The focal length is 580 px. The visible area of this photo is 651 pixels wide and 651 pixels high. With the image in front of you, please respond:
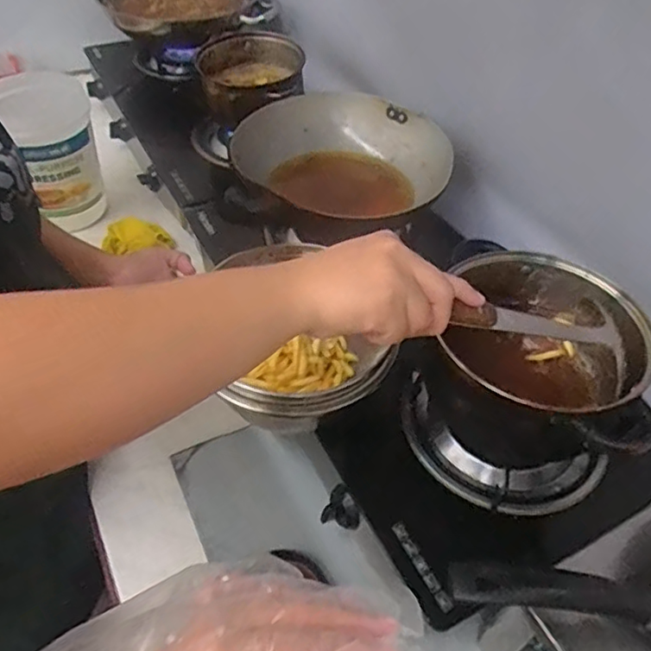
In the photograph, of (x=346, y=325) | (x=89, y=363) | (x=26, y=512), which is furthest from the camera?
(x=26, y=512)

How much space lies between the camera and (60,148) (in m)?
0.885

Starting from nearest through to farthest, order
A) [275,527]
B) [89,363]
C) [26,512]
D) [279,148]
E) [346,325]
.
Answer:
[89,363], [346,325], [26,512], [275,527], [279,148]

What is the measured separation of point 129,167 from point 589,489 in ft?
3.043

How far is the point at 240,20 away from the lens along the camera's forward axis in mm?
1123

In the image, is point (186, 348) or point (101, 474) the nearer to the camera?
point (186, 348)

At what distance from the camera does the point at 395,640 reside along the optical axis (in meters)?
0.289

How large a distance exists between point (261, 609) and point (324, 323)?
15.9cm

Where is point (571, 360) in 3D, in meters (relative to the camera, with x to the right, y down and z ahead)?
(0.264, 0.037, 0.628)

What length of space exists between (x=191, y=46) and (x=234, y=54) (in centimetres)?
23.3

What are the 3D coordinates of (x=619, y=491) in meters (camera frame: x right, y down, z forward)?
(0.313, 0.177, 0.629)

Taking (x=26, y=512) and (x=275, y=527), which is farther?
(x=275, y=527)

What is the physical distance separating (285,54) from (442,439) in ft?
2.501

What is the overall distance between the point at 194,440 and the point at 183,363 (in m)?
0.456

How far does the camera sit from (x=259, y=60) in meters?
1.044

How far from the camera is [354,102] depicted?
0.892 meters

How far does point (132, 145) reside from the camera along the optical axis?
3.651 feet

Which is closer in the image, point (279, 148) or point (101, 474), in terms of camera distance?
point (101, 474)

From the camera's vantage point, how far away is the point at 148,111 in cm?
125.1

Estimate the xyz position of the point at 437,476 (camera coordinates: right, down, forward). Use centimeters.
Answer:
(12.1, 16.3, 63.9)

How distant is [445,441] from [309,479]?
6.56 inches

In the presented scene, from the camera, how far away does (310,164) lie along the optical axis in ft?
2.985

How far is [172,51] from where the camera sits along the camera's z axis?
1.184 meters
